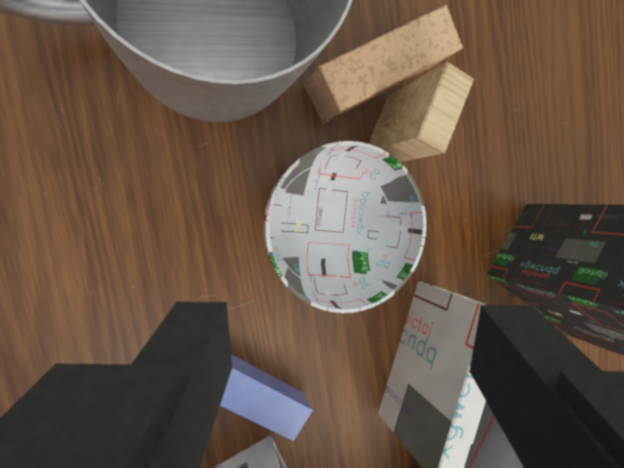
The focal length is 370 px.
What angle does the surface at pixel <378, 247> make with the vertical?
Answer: 44°.
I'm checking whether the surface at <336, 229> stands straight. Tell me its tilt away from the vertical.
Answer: 90°.
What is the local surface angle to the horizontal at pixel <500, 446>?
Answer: 28°.
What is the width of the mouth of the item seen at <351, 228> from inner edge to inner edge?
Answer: 8cm.
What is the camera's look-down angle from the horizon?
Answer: 73°.
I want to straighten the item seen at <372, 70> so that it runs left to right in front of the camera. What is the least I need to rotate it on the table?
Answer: 29°.
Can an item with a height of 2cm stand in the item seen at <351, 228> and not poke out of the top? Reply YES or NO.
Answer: YES.
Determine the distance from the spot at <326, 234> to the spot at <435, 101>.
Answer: 9cm.
